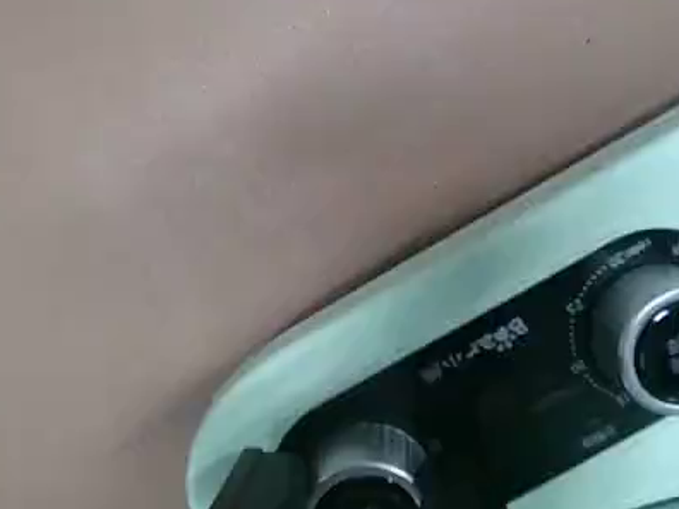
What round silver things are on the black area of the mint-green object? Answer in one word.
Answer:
Knobs
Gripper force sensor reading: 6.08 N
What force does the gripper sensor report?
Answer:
The gripper force sensor reports 6.08 N.
is the point at <275, 300> behind the smaller silver knob at <366, 492> depth-wise
Answer:
Yes
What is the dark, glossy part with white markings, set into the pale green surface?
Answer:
A control panel
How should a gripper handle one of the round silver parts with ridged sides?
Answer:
Grip the sides and twist gently
Say the depth of the point at <251, 259>. [cm]
Answer:
21.9cm
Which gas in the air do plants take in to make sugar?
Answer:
Carbon dioxide
